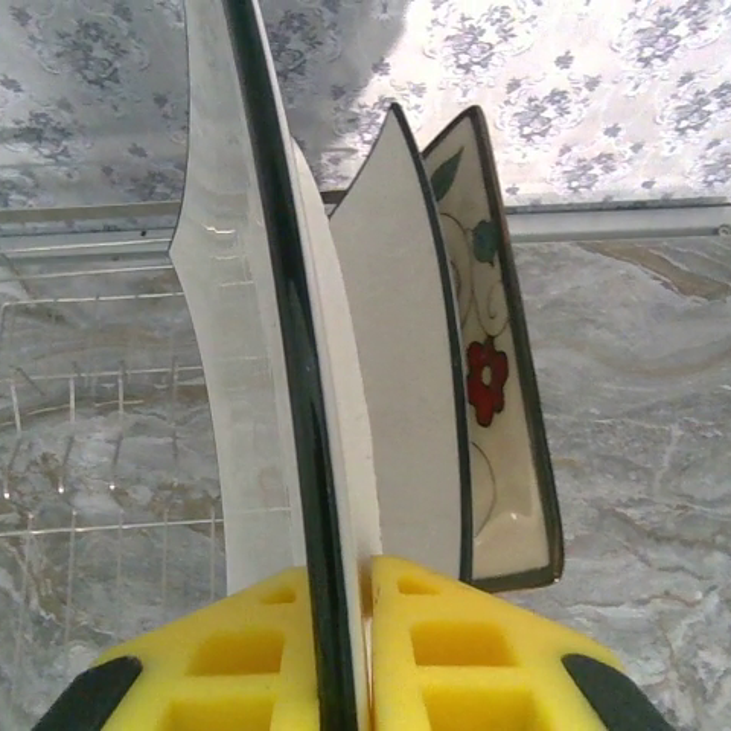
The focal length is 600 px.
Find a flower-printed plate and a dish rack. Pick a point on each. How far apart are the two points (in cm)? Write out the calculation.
Flower-printed plate: at (513, 491), depth ≈ 22.5 cm
Dish rack: at (43, 521), depth ≈ 41.5 cm
Gap across the image ≈ 28.3 cm
Depth gap = 41.5 - 22.5 = 19.0 cm
Distance = √(gap across the image² + depth gap²) = √(28.3² + 19.0²) = 34.1 cm
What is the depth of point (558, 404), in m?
0.45
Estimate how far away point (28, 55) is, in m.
0.35
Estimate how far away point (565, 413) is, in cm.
44.3
